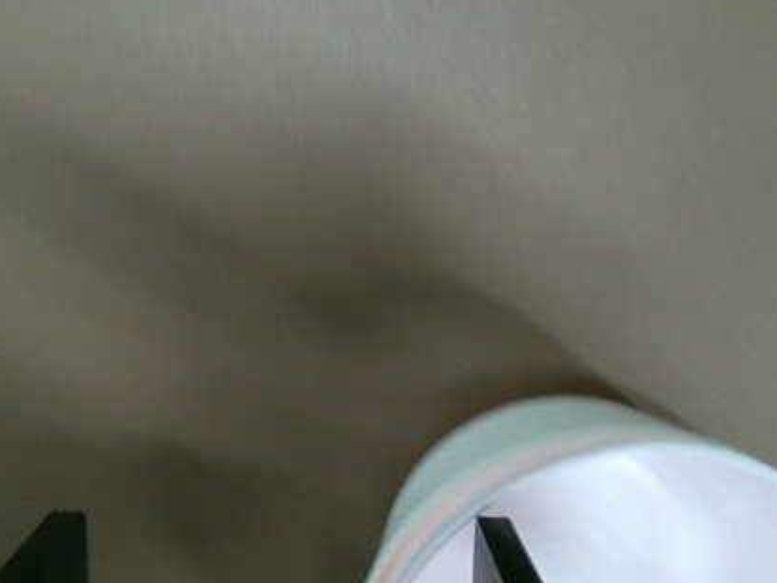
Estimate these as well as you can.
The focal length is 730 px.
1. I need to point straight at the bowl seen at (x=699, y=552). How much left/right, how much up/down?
Right: 113 millimeters and down: 22 millimeters
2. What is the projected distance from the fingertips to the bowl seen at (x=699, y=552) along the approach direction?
34 millimeters
